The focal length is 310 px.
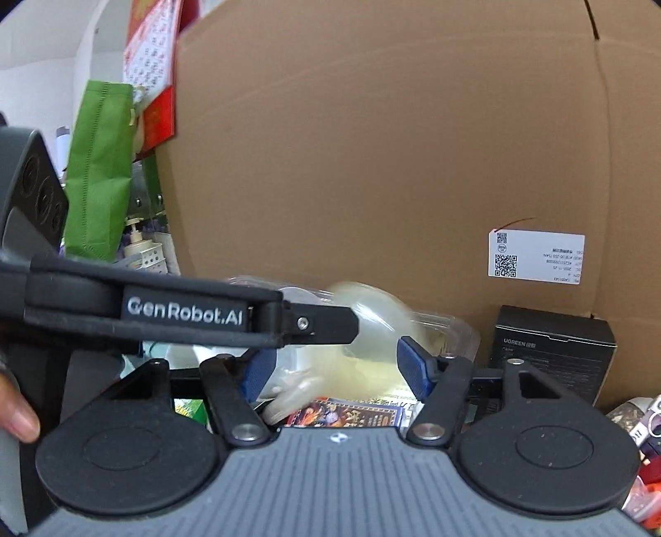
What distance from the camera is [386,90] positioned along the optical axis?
22.9 centimetres

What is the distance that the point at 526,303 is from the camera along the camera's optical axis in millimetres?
226

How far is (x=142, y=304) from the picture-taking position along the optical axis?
0.07 metres

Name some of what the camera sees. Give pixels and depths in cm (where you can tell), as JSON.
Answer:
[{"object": "container", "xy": [455, 331], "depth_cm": 24.6}, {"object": "funnel", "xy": [372, 318]}, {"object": "green bag", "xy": [99, 174], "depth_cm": 43.1}, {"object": "colourful packet", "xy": [347, 413], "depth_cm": 22.5}, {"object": "black box", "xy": [554, 351], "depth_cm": 18.2}]

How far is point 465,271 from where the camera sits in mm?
251

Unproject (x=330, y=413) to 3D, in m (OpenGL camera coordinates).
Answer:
(-0.007, -0.115, -0.230)

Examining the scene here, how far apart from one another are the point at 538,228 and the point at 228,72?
396 millimetres

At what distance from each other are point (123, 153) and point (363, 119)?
19.28 inches

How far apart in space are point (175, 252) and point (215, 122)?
12.29 inches

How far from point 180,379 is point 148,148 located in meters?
0.63

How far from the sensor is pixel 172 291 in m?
0.07

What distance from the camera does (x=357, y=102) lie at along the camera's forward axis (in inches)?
9.80

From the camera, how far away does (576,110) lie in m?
0.15

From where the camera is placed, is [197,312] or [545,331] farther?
[545,331]

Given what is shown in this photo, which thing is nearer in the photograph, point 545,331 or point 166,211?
point 545,331

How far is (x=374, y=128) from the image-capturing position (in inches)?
9.85

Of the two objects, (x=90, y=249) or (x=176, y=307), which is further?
(x=90, y=249)

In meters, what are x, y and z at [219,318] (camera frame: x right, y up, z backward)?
(-0.033, -0.013, -0.079)
